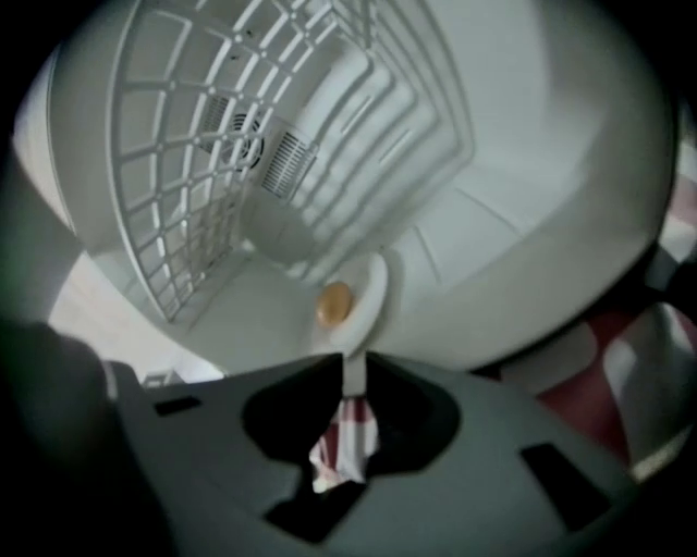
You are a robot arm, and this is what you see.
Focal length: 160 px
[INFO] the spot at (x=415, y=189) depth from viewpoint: 197 millimetres.
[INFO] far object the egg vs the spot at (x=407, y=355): The egg.
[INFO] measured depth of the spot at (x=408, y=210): 212 millimetres.
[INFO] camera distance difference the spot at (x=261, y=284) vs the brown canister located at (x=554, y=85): No brown canister in view.
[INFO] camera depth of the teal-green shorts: No teal-green shorts in view.
